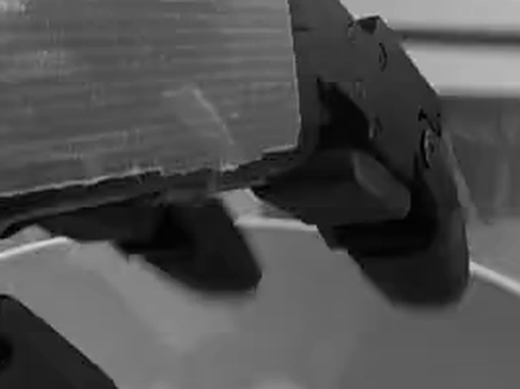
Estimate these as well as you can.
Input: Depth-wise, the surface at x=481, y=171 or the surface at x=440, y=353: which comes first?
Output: surface at x=440, y=353
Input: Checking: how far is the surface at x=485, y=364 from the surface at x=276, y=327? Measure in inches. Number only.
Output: 2.6
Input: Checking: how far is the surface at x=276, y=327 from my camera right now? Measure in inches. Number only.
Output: 9.3
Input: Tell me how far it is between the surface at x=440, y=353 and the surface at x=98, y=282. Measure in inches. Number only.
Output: 4.0
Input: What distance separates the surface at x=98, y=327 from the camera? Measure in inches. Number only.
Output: 8.9
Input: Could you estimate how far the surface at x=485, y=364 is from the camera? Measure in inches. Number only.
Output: 7.9
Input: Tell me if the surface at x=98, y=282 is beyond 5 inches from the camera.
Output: yes
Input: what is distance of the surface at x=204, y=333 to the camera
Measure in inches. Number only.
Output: 9.3
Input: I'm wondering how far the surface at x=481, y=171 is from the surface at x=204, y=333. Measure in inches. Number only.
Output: 40.0
